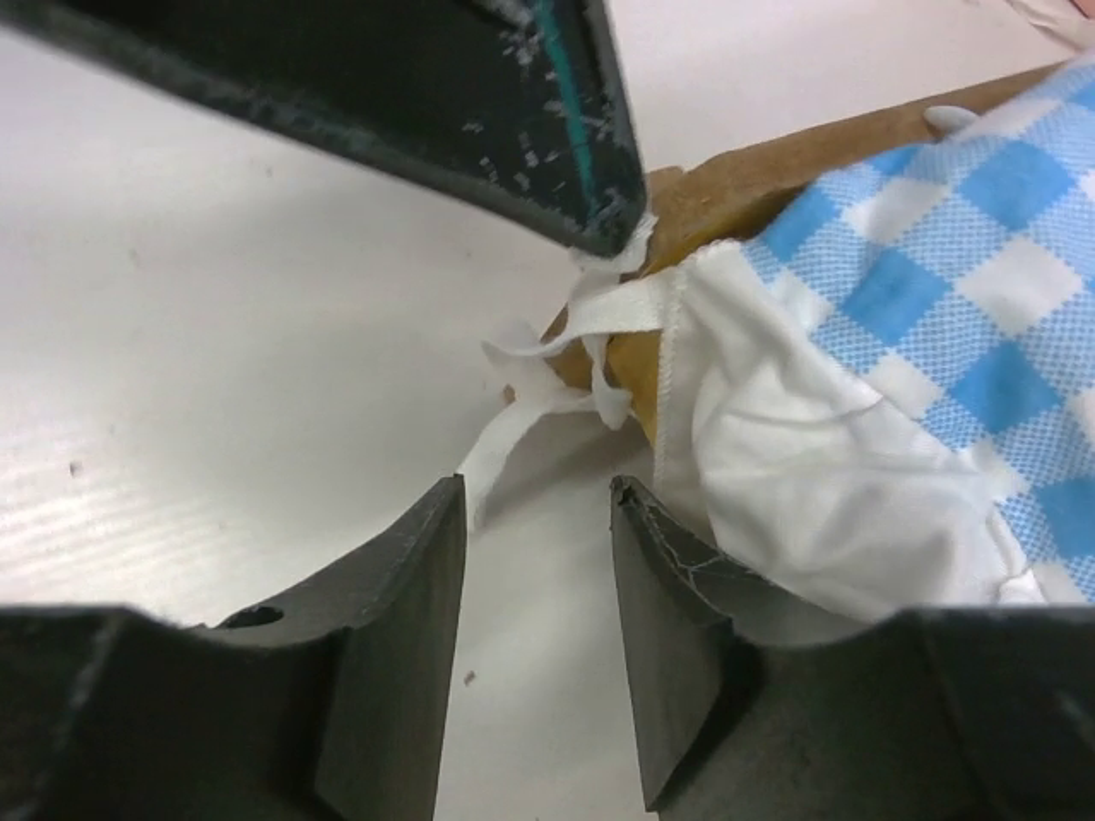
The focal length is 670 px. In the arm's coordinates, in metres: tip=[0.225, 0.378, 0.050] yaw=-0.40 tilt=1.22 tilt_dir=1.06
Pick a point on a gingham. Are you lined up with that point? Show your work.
Gingham: pixel (941, 257)
Where the gripper would land if lowered vertically: (496, 517)
Offset right in the picture ≈ 0.027 m
Offset up in the picture ≈ 0.015 m
Picture right, in the arm's axes = (cos(yaw), sin(yaw)) = (cos(-0.40), sin(-0.40)) = (0.921, -0.389)
Picture up, in the arm's axes = (-sin(yaw), cos(yaw)) = (0.389, 0.921)
Move = offset right × picture right + offset up × picture up = 0.027 × (0.921, -0.389) + 0.015 × (0.389, 0.921) = (0.031, 0.003) m
New position = tip + move = (0.225, 0.378) + (0.031, 0.003) = (0.256, 0.381) m
Length of the move = √(0.031² + 0.003²) = 0.031 m
Lined up (within 0.02 m)? 0.031 ≥ 0.02, so no
